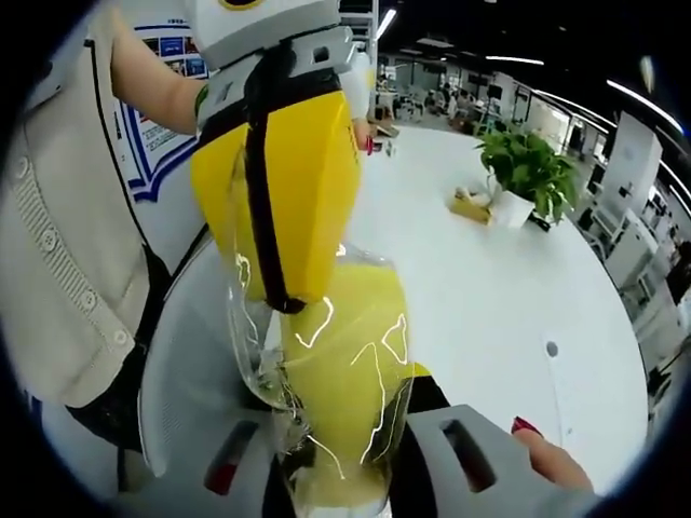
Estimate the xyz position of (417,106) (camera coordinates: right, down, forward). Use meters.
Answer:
(1.722, -3.668, 4.545)

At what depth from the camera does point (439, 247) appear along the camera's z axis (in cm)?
54.6

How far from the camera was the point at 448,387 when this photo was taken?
307 millimetres

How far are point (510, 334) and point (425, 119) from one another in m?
5.909

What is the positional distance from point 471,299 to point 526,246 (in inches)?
13.27

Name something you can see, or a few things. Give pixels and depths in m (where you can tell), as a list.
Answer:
- yellow silicone block [343,356]
- long white table [486,291]: 0.444 m
- white chair [184,356]: 0.252 m
- potted plant [522,162]: 0.448 m

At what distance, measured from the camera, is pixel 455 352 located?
0.352 metres

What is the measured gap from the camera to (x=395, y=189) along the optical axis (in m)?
0.753

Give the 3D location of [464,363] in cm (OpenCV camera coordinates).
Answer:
(21.0, 19.3, 33.5)

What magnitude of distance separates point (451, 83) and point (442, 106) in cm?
71.3

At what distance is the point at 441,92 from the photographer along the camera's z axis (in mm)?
4257

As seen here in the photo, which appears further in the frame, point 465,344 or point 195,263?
point 465,344

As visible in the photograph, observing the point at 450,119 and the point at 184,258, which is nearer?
the point at 184,258

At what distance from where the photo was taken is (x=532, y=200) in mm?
484

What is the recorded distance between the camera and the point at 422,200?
705mm

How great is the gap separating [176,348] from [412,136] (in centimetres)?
154.4

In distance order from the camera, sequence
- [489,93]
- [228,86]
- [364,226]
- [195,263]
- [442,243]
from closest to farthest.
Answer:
[228,86] < [195,263] < [442,243] < [364,226] < [489,93]

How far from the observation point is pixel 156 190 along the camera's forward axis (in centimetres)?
105.3
